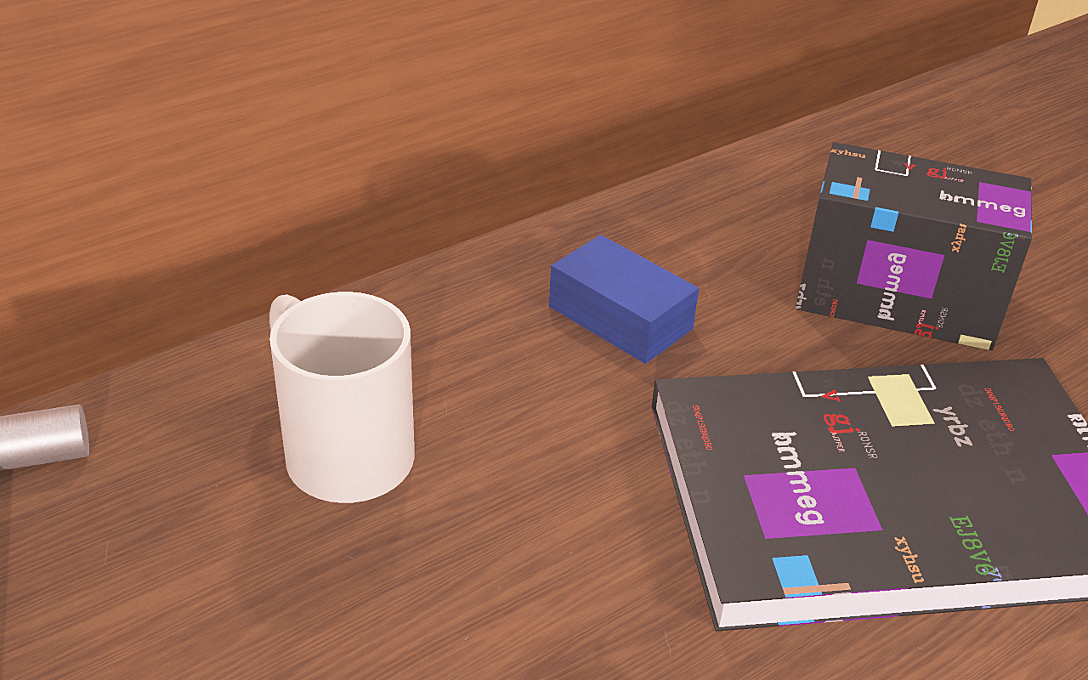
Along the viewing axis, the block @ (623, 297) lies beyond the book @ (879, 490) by 9.5 cm.
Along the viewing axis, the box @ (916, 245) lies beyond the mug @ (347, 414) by 12.2 cm.
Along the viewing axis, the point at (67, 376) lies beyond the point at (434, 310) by 24.3 cm.
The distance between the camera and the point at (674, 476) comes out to 64.8 cm.
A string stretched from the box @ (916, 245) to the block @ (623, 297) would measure 16.8 cm.
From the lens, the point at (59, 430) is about 62.4 cm away.
